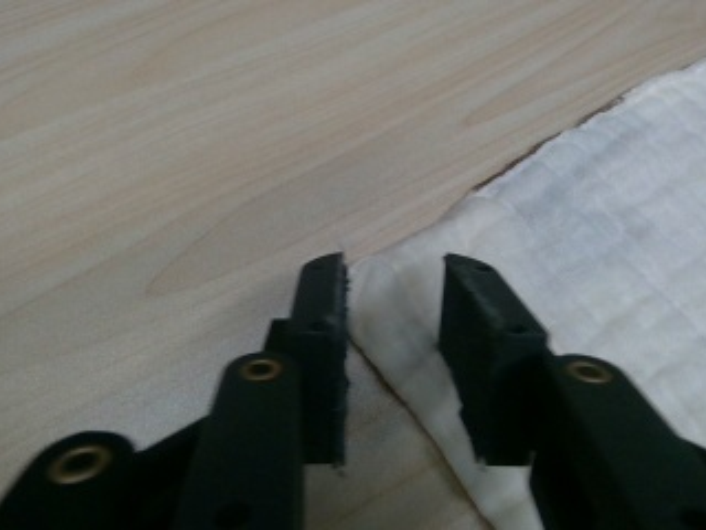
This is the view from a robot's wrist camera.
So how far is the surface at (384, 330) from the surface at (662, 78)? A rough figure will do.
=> 0.13 m
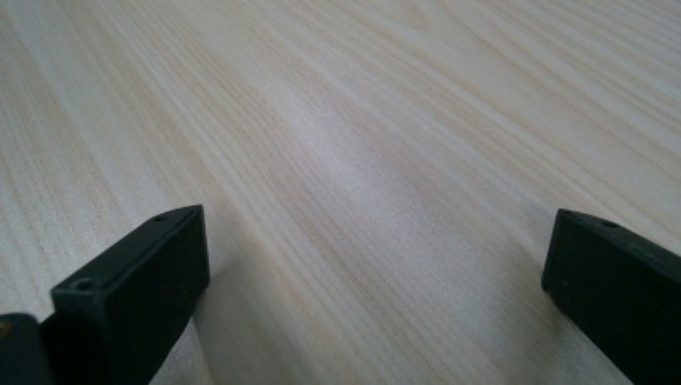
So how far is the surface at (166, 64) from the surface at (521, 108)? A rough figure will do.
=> 0.13 m
